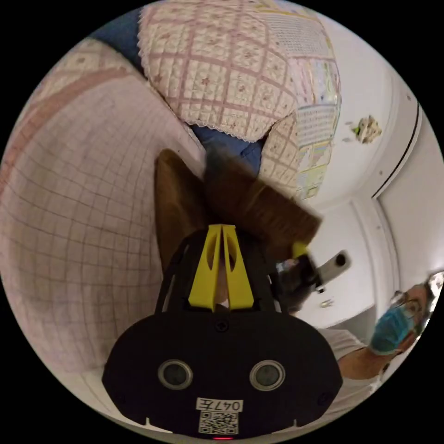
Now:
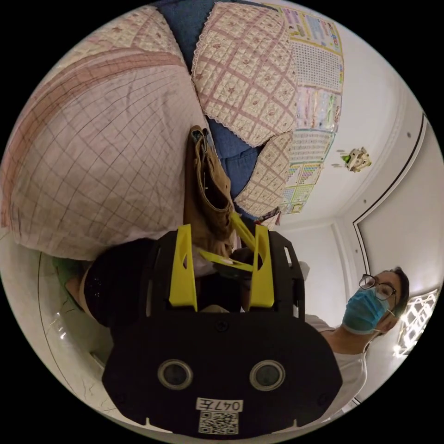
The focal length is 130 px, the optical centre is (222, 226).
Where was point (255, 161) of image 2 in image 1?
[259, 158]
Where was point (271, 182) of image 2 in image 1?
[282, 176]
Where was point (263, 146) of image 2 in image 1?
[266, 138]
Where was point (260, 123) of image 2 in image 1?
[255, 112]
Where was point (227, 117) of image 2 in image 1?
[211, 116]
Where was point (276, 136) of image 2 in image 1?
[278, 122]
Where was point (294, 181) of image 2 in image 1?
[306, 165]
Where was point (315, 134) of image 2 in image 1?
[319, 109]
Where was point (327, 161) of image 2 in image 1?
[337, 136]
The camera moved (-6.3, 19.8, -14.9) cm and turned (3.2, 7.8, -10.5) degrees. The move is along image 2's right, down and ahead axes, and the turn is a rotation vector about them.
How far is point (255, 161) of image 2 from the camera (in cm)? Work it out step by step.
In image 1: (259, 158)
Lens distortion: too large to triangulate
Depth: about 131.5 cm
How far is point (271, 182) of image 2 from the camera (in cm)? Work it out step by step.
In image 1: (282, 176)
Lens distortion: too large to triangulate
Depth: about 167.0 cm
